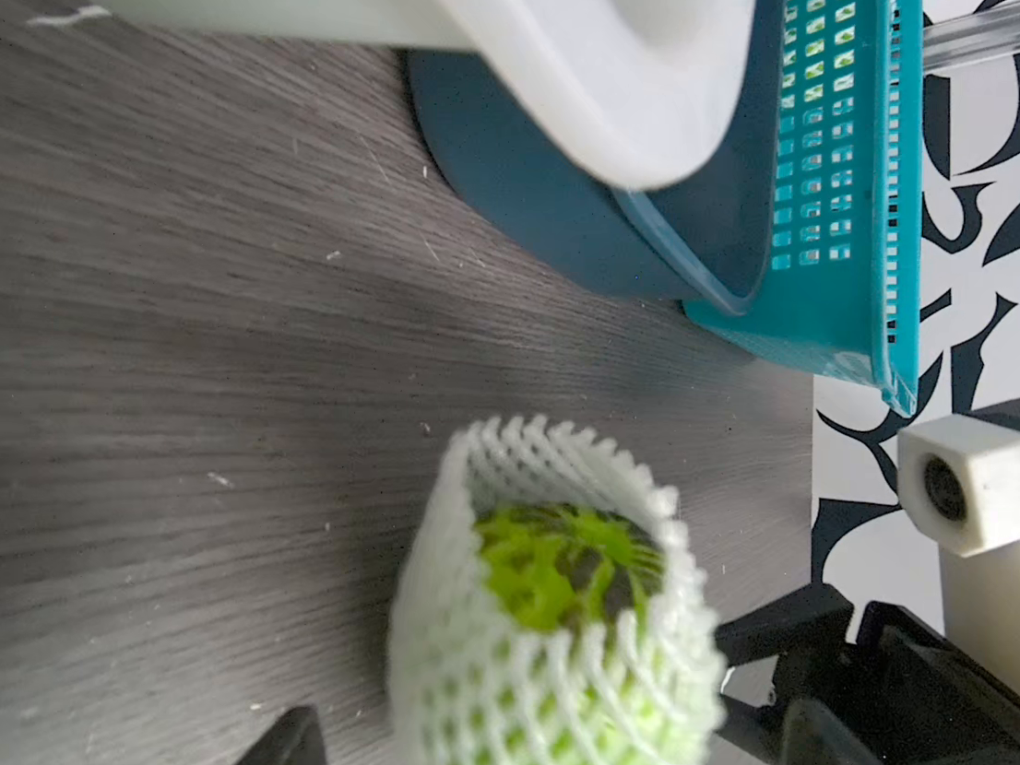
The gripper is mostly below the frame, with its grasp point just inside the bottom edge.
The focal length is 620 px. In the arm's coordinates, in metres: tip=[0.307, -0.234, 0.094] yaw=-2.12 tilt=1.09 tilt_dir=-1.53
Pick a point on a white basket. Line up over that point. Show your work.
White basket: at (627, 60)
Spot straight below the gripper: (247, 648)
Error right in the picture ≈ -0.031 m, ignoring height (the point only appears right of the landing spot because of the viewpoint)
Error up in the picture ≈ 0.077 m
Picture right, in the arm's axes = (cos(yaw), sin(yaw)) = (cos(-2.12), sin(-2.12)) = (-0.522, -0.853)
Picture up, in the arm's axes = (-sin(yaw), cos(yaw)) = (0.853, -0.522)
Move = error right * picture right + error up * picture up = -0.031 * (-0.522, -0.853) + 0.077 * (0.853, -0.522) = (0.082, -0.014) m
Goal = tip + move = (0.307, -0.234) + (0.082, -0.014) = (0.389, -0.248) m
Length of the move = sqrt(0.082^2 + (-0.014)^2) = 0.083 m
Lined up before moving (within 0.02 m)? 0.083 >= 0.02, so no
